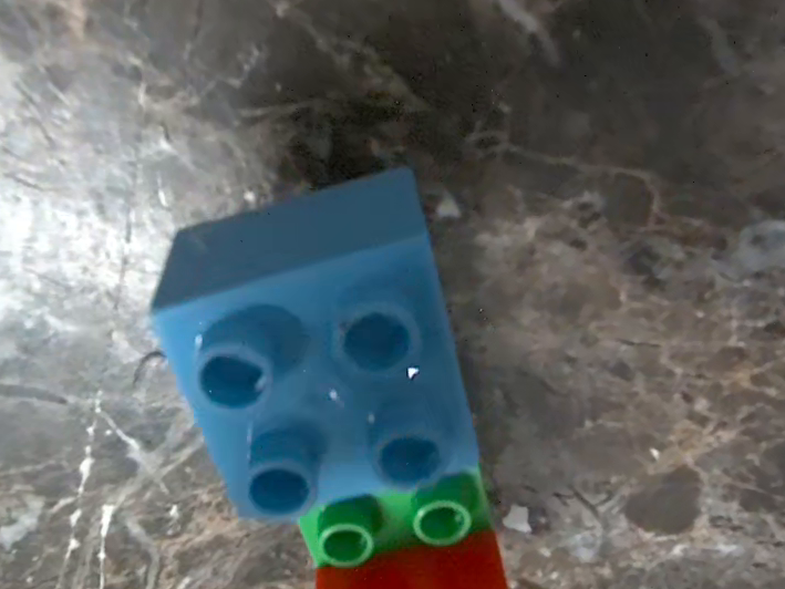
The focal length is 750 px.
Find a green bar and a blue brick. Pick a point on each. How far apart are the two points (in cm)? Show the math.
Green bar: pixel (395, 519), depth ≈ 12.1 cm
Blue brick: pixel (316, 351), depth ≈ 8.4 cm
Gap across the image ≈ 3.2 cm
Depth gap = 12.1 − 8.4 = 3.7 cm
Straight-line distance = √(gap across the image² + depth gap²) = √(3.2² + 3.7²) = 4.9 cm
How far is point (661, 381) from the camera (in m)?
0.137
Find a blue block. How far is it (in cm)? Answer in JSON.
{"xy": [361, 452], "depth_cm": 9.0}
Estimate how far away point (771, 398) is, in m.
0.140
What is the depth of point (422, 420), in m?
0.086
